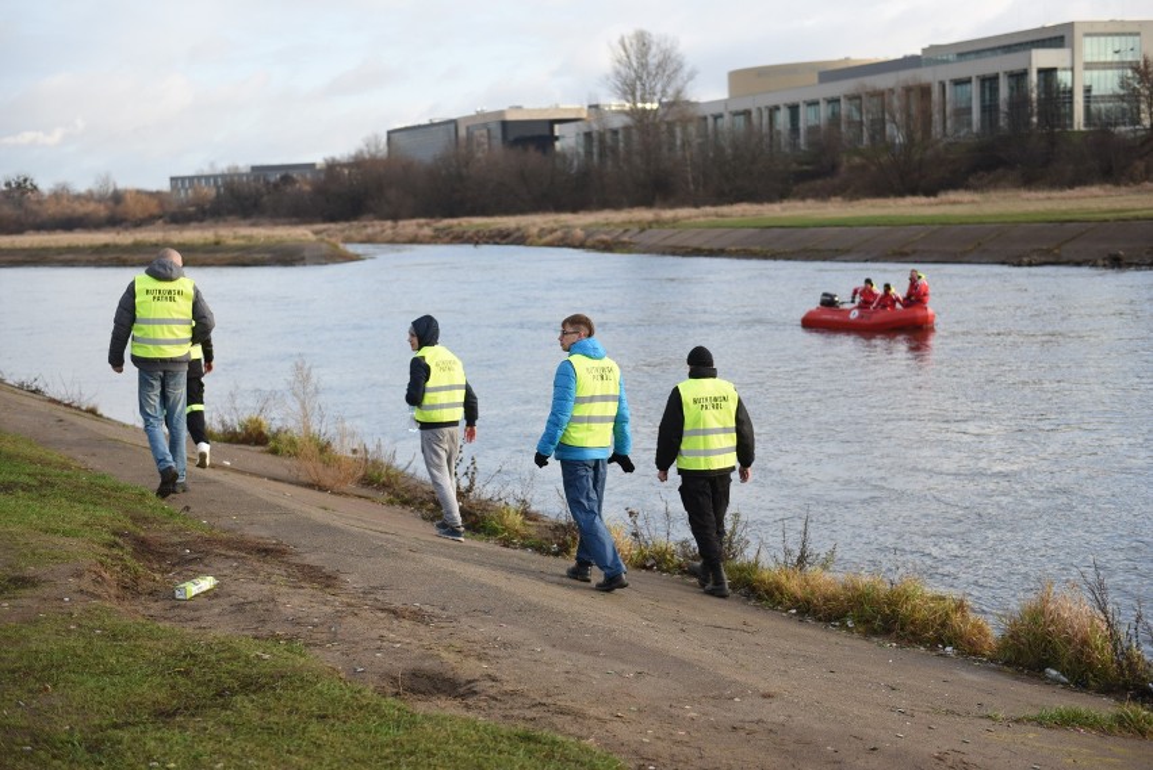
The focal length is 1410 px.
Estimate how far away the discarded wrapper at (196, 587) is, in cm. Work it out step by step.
Edges: (174, 597), (217, 580)
Real span ≈ 28.2 cm
Apparent span = √((217 - 174)² + (597 - 580)²) = 46 px
Depth = focal length × real span / apparent span = 1410 × 28.2 / 46 = 864.4 cm
